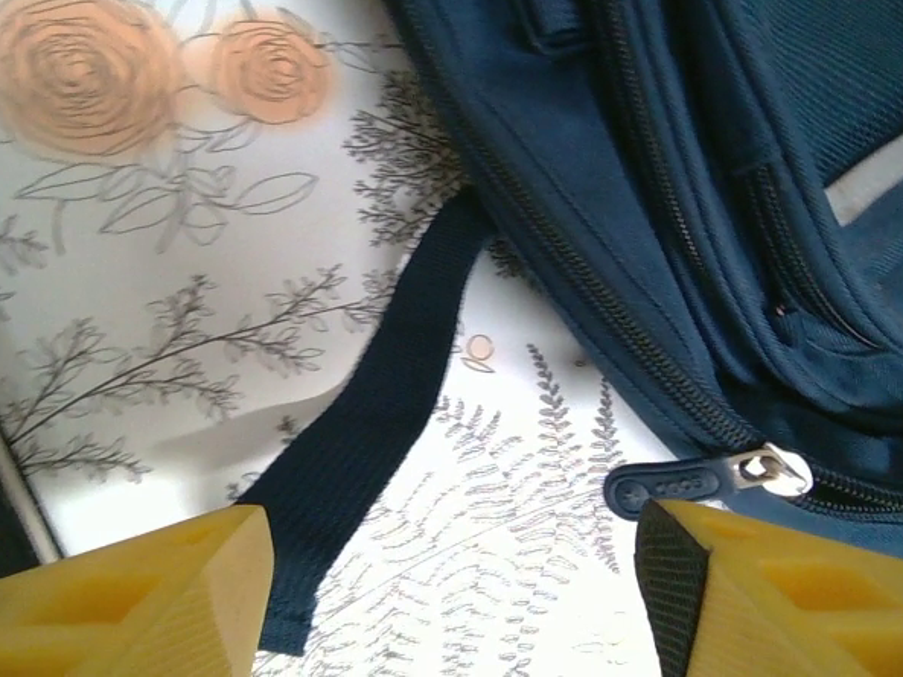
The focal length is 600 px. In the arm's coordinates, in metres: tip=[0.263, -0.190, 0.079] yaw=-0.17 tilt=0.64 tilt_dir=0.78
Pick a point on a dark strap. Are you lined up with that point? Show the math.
Dark strap: pixel (317, 490)
Going straight down, the gripper lands at: (381, 475)
Gap right in the image ≈ -0.015 m
Gap up in the image ≈ -0.002 m
Image right, in the arm's axes = (cos(yaw), sin(yaw)) = (cos(-0.17), sin(-0.17)) = (0.986, -0.169)
Image up, in the arm's axes = (-sin(yaw), cos(yaw)) = (0.169, 0.986)
Move = gap right × image right + gap up × image up = -0.015 × (0.986, -0.169) + (-0.002) × (0.169, 0.986) = (-0.015, 0.001) m
Goal = tip + move = (0.263, -0.190) + (-0.015, 0.001) = (0.248, -0.189) m
Length of the move = √((-0.015)² + 0.001²) = 0.015 m
Lined up (within 0.02 m)? 0.015 < 0.02, so yes
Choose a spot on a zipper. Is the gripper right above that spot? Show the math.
Zipper: pixel (731, 434)
Going straight down, the gripper lands at: (381, 475)
Gap right in the image ≈ 0.072 m
Gap up in the image ≈ 0.008 m
Image right, in the arm's axes = (cos(yaw), sin(yaw)) = (cos(-0.17), sin(-0.17)) = (0.986, -0.169)
Image up, in the arm's axes = (-sin(yaw), cos(yaw)) = (0.169, 0.986)
Move = gap right × image right + gap up × image up = 0.072 × (0.986, -0.169) + 0.008 × (0.169, 0.986) = (0.072, -0.004) m
Goal = tip + move = (0.263, -0.190) + (0.072, -0.004) = (0.335, -0.194) m
Length of the move = √(0.072² + (-0.004)²) = 0.072 m
Lined up (within 0.02 m)? 0.072 ≥ 0.02, so no
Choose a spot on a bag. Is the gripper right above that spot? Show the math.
Bag: pixel (687, 125)
Going straight down, the gripper lands at: (381, 475)
Gap right in the image ≈ 0.064 m
Gap up in the image ≈ 0.078 m
Image right, in the arm's axes = (cos(yaw), sin(yaw)) = (cos(-0.17), sin(-0.17)) = (0.986, -0.169)
Image up, in the arm's axes = (-sin(yaw), cos(yaw)) = (0.169, 0.986)
Move = gap right × image right + gap up × image up = 0.064 × (0.986, -0.169) + 0.078 × (0.169, 0.986) = (0.076, 0.066) m
Goal = tip + move = (0.263, -0.190) + (0.076, 0.066) = (0.339, -0.124) m
Length of the move = √(0.076² + 0.066²) = 0.101 m
Lined up (within 0.02 m)? 0.101 ≥ 0.02, so no
